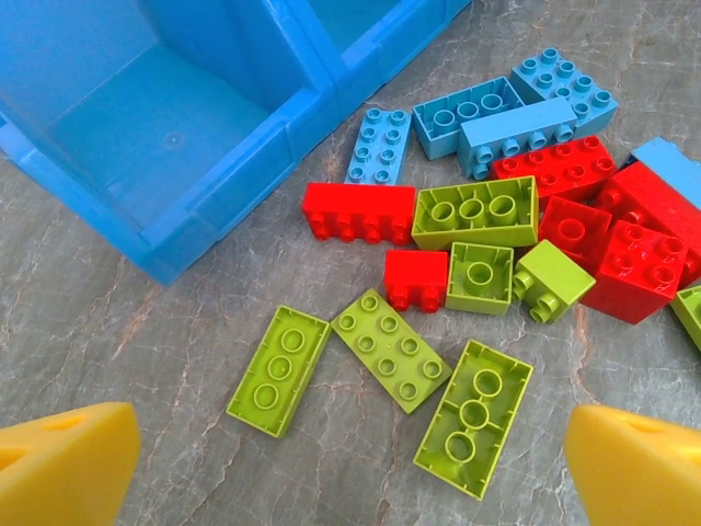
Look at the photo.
If this photo were flipped horizontally, left to right, would the long green brick near x=266, y=399 be on the right or left side of the light blue brick near x=527, y=128?
right

Tearing strips off a print of this image starting at its top, which of the light blue brick near x=527, y=128 or the green lego near x=463, y=441 is torn away first?
the light blue brick

If the light blue brick near x=527, y=128 is pushed straight away from the long green brick near x=266, y=399, which way does the light blue brick near x=527, y=128 slide in the image, right or left?
right

